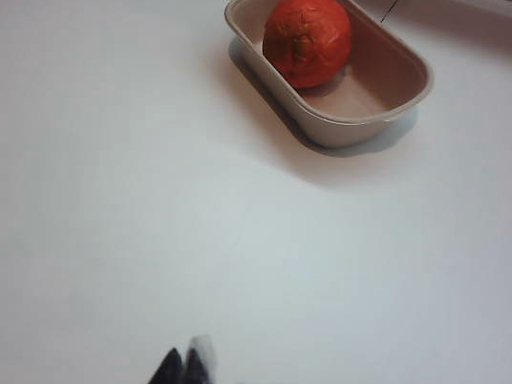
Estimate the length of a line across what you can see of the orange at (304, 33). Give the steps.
Real size ≈ 7.5 cm
Opposite edges: (276, 5), (341, 70)
Apparent size = √((341 − 276)² + (70 − 5)²) = 92 px
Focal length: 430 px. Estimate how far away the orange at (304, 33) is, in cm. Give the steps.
Distance = focal length × real size ÷ apparent size = 430 × 7.5 ÷ 92 = 35.1 cm
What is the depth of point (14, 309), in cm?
27.5
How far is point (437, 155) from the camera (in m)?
0.346
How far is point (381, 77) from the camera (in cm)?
37.3
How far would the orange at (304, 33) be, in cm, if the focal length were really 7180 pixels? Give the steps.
Distance = focal length × real size ÷ apparent size = 7180 × 7.5 ÷ 92 = 585.3 cm
